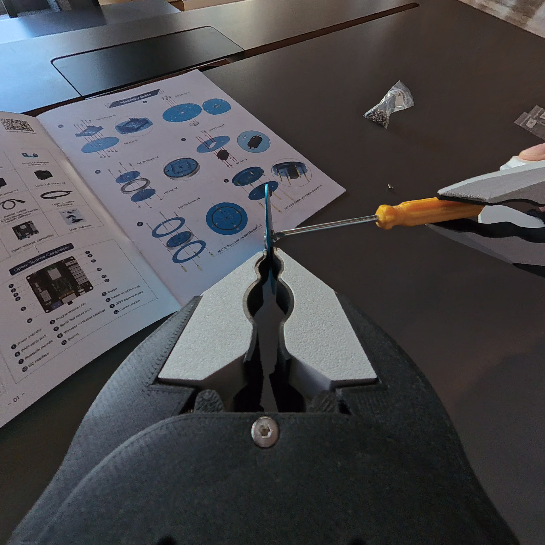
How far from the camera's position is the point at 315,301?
92 mm

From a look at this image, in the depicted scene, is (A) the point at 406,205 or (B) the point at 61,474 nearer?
(B) the point at 61,474

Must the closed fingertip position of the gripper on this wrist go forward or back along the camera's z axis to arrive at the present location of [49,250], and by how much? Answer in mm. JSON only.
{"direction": "forward", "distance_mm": 22}

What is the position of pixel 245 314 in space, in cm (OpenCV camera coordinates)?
(-1.0, 1.6, 8.6)

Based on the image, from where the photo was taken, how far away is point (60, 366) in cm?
14.4

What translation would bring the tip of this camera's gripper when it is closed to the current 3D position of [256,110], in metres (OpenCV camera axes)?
(-0.020, -0.202, 0.153)

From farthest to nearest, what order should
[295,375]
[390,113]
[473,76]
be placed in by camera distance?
[473,76] → [390,113] → [295,375]

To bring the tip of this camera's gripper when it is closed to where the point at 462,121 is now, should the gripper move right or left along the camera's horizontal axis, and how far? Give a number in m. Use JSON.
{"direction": "right", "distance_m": 0.292}

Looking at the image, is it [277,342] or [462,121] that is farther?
[462,121]

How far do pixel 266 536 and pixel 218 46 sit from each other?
1.749 ft

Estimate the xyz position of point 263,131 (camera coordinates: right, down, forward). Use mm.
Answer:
(-12, -178, 289)

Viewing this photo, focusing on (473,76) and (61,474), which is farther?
(473,76)

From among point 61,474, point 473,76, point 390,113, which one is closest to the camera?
point 61,474

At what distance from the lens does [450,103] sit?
1.212 ft

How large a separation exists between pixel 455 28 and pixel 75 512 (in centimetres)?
88.3

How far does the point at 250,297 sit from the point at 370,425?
0.198 feet

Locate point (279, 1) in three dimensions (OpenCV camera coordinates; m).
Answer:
(0.014, -0.563, 0.475)

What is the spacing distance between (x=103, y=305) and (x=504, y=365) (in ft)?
1.05

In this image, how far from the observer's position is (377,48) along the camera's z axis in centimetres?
42.8

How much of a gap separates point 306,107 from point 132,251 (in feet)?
0.98

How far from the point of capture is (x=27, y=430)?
0.14 m

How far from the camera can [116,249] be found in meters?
0.19

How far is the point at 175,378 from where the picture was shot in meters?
0.07

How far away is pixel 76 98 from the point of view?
27.7cm

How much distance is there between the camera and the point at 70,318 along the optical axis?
0.512ft

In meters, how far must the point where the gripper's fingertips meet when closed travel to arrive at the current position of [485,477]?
0.21

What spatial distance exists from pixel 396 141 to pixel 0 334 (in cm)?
43.8
